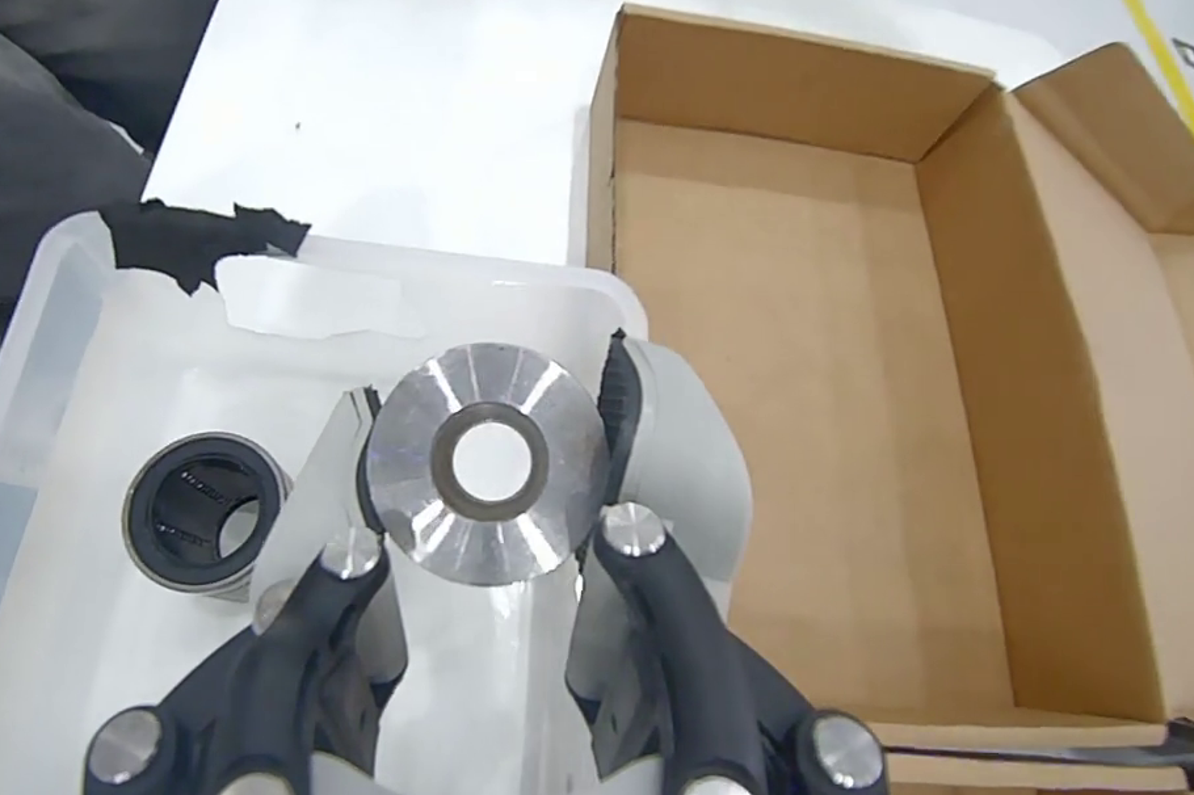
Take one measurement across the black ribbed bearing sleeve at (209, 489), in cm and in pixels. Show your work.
Physical size ≈ 5.0 cm
Endpoints: (162, 584), (237, 435)
Size in pixels = √((237 - 162)² + (584 - 435)²) = 167 px
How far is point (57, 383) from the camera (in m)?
0.201
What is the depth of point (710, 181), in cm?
34.8
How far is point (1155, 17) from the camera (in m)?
1.620
